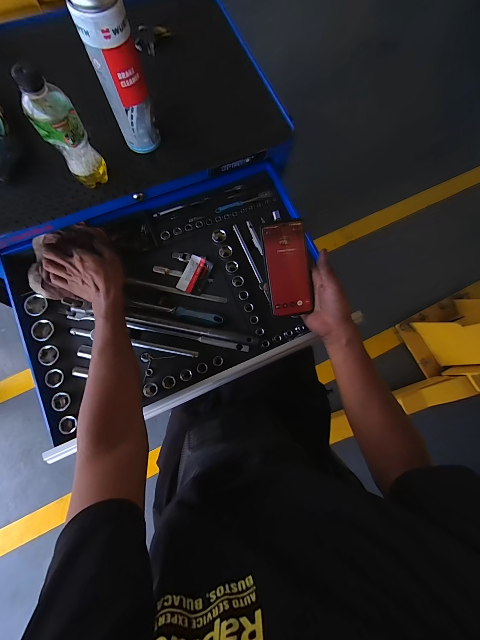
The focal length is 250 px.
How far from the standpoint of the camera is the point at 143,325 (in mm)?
499

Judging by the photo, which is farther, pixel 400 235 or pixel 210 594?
pixel 400 235

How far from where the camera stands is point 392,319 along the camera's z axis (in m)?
1.63

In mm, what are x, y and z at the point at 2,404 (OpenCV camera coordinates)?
(-1181, 422, 1266)

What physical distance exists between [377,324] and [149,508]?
1.80 meters

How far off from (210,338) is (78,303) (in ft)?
0.85

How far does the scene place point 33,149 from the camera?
1.445 ft

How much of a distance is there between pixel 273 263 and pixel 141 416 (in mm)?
323

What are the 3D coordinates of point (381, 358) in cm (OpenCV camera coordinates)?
(90.7, 24.8, 163.2)

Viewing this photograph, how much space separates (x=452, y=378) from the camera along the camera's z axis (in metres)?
1.34

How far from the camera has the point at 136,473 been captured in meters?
0.31

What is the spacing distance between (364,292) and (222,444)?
65.52 inches

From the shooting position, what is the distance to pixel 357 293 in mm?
1802

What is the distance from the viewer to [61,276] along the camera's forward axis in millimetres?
471

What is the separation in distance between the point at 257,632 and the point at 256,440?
23.8cm

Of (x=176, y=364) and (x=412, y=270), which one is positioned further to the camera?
(x=412, y=270)

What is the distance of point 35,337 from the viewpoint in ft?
1.55

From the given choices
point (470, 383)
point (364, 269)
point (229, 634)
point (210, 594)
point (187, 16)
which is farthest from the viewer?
point (364, 269)

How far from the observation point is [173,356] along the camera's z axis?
0.49 m

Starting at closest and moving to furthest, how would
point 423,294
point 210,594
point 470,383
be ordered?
point 210,594, point 470,383, point 423,294

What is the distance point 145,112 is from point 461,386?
1.71 m

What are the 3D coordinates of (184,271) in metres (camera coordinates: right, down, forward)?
(-0.115, -0.099, 0.524)
